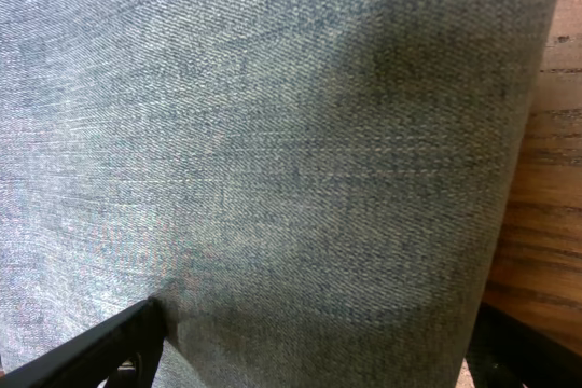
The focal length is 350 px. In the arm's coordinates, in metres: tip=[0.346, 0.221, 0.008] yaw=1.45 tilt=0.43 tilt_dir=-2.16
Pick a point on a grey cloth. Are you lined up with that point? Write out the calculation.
Grey cloth: at (245, 154)
Spot straight below the gripper: (311, 320)
Error right in the picture ≈ -0.012 m
Error up in the picture ≈ 0.046 m
Picture right, in the arm's axes = (cos(yaw), sin(yaw)) = (cos(1.45), sin(1.45)) = (0.121, 0.993)
Picture up, in the arm's axes = (-sin(yaw), cos(yaw)) = (-0.993, 0.121)
Move = error right × picture right + error up × picture up = -0.012 × (0.121, 0.993) + 0.046 × (-0.993, 0.121) = (-0.047, -0.006) m
Target = tip + move = (0.346, 0.221) + (-0.047, -0.006) = (0.299, 0.215) m
Distance to move = √((-0.047)² + (-0.006)²) = 0.047 m
Lined up (within 0.02 m)? 0.047 ≥ 0.02, so no
